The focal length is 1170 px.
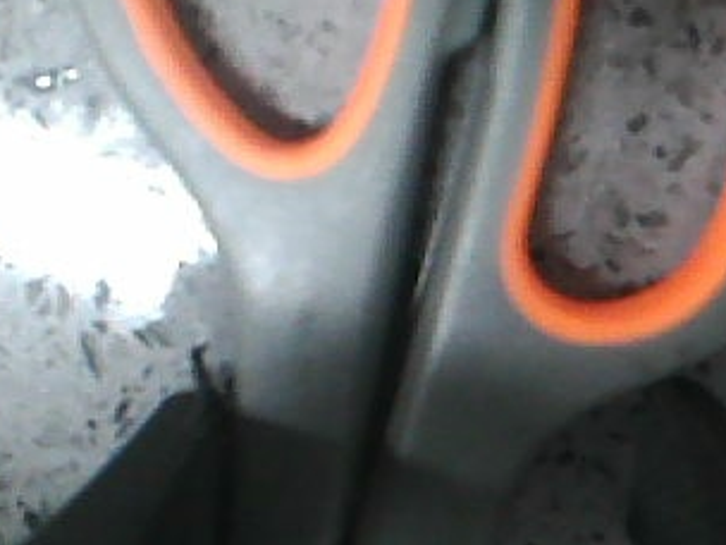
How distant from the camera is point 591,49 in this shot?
4.60 inches

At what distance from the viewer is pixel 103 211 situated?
4.79 inches

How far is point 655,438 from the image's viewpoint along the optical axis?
0.365 feet

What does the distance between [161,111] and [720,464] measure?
0.201ft

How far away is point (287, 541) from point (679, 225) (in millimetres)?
51

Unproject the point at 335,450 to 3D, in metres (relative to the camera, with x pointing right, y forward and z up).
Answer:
(-0.003, 0.117, -0.017)

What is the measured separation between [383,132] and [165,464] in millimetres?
36

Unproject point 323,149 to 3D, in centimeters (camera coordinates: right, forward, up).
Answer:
(-0.4, 11.3, 1.2)

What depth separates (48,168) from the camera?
0.121m

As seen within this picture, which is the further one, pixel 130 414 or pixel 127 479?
pixel 130 414

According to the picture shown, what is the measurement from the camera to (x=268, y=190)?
113 millimetres

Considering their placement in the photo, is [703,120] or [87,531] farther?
[703,120]

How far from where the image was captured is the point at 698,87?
0.382ft

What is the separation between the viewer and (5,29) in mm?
119

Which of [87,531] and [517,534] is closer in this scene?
[87,531]

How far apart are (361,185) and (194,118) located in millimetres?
18

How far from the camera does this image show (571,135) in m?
0.119

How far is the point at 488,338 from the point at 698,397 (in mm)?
20

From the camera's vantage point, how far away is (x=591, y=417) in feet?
0.407

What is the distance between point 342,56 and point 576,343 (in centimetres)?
3.7

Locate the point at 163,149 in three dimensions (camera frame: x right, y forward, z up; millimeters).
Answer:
(-20, 117, 12)
